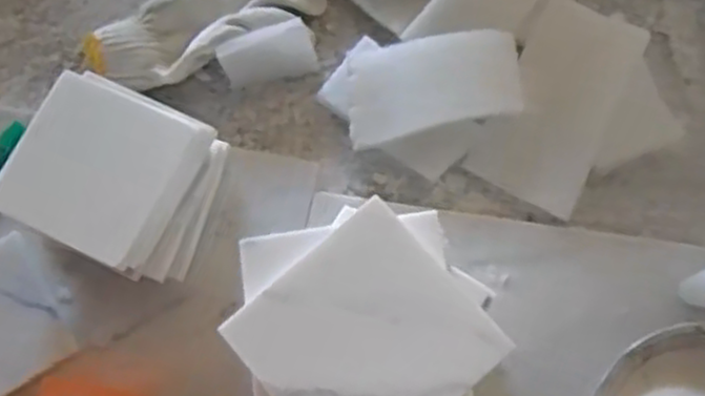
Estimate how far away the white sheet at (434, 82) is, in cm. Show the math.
Edge pixels: (348, 106), (518, 62)
True span ~ 12.7 cm
Apparent span = sqrt((518 - 348)**2 + (106 - 62)**2) = 176 px
Focal length ~ 780 px
Depth = focal length * true span / apparent span = 780 * 12.7 / 176 = 56.3 cm
